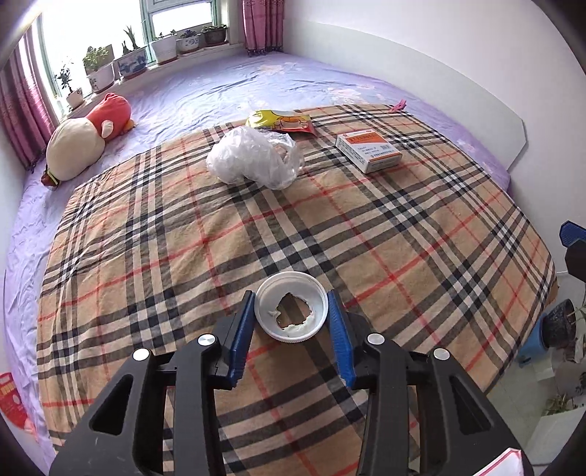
straight-line distance pixel (297, 160) to the torn white lid at (291, 310): 0.11 m
farthest of the torn white lid at (291, 310) and pixel (287, 96): pixel (287, 96)
deeper of pixel (441, 327) and pixel (334, 217): pixel (334, 217)
3D dist pixel (351, 185) to pixel (287, 96): 0.92 m
estimated 3D distance, pixel (309, 421) to pixel (167, 245): 0.15 m
depth to pixel (351, 185): 0.19 m
